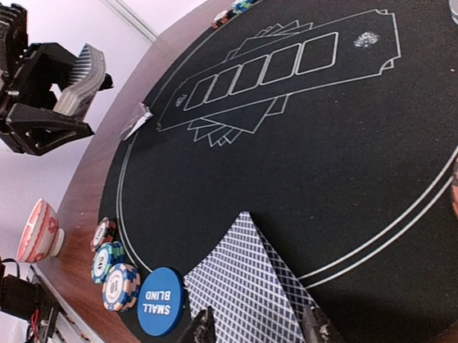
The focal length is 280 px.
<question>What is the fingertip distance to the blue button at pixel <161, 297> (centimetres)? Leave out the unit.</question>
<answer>10.0</answer>
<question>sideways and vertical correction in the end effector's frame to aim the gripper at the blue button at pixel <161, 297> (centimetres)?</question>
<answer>6.4 left / 5.4 down</answer>
